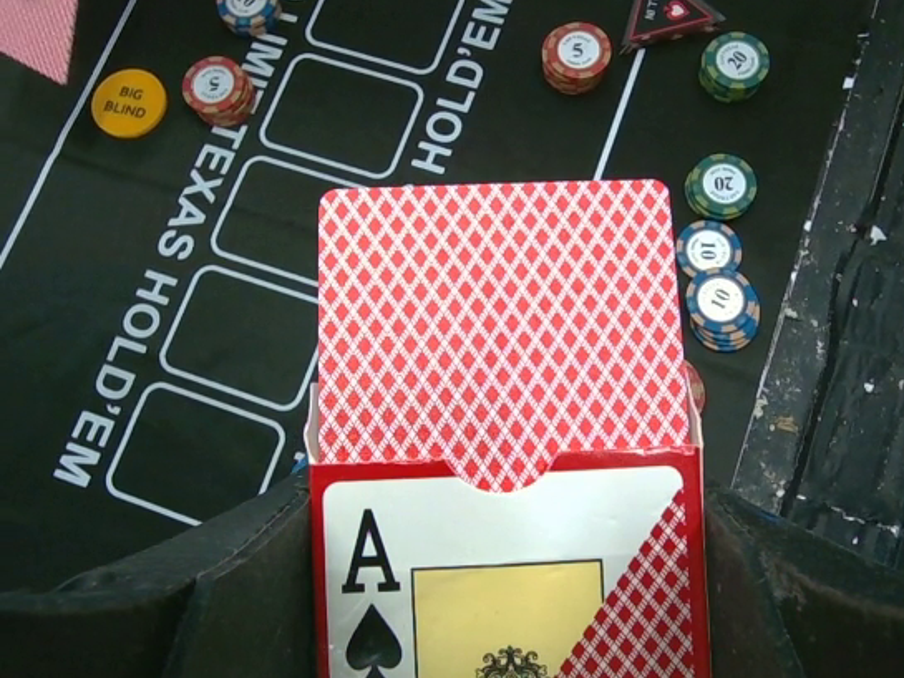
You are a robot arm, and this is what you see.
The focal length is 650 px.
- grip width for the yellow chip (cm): 5.1
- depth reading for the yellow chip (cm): 42.5
